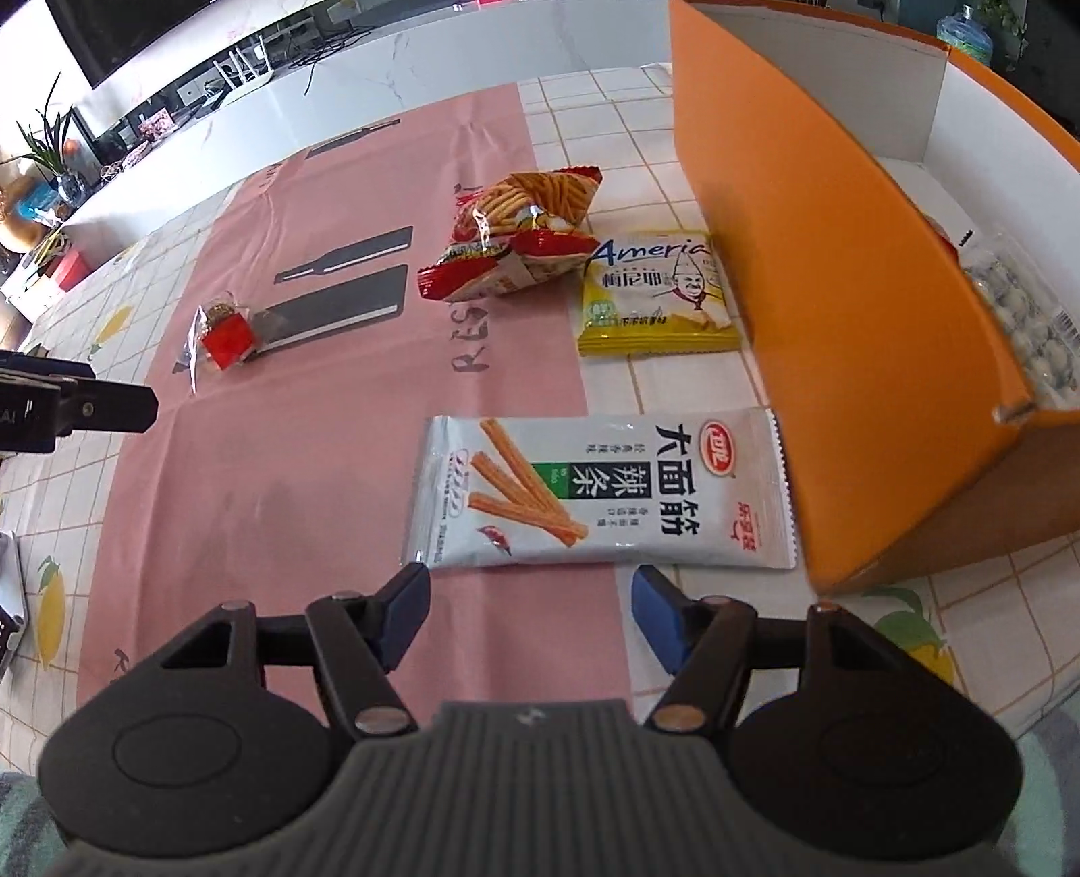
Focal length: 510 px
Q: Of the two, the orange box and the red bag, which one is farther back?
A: the red bag
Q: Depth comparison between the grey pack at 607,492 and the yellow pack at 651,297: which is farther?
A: the yellow pack
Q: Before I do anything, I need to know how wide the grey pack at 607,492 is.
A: 5.4 centimeters
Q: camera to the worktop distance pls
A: 20.0 centimeters
